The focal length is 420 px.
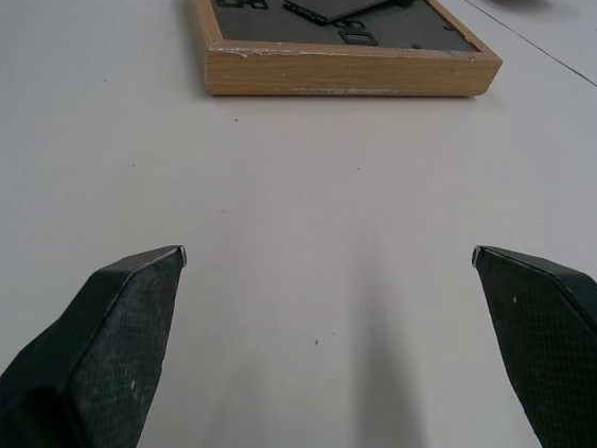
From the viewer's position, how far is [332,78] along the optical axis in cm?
21.7

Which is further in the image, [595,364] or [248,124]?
[248,124]

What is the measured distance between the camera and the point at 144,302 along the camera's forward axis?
77mm

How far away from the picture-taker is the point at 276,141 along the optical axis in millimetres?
193

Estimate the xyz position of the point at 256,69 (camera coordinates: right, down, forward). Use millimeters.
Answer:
(-20, -74, 201)

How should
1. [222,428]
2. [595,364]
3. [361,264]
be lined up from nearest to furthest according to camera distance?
[595,364] → [222,428] → [361,264]

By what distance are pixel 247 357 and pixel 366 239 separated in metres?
0.066

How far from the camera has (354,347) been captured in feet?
0.430

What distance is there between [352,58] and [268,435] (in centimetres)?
17.6

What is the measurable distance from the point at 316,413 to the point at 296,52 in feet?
0.521

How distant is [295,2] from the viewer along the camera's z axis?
0.250 meters

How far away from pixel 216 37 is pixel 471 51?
0.151 metres

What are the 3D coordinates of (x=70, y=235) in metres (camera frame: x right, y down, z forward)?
(-0.076, 0.004, 0.139)

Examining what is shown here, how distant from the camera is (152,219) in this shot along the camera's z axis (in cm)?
15.0

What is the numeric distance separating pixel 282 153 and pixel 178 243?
0.222 ft

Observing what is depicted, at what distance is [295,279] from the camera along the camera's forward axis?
14.3cm

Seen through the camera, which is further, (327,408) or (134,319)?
(327,408)

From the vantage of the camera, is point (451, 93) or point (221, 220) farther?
point (451, 93)

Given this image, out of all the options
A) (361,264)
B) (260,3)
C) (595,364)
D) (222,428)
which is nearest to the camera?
(595,364)

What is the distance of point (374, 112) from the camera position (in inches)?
8.97

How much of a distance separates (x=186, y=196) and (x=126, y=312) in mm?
95

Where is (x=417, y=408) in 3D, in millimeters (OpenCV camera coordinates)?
(35, 54, 121)

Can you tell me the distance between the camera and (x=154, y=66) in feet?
0.713
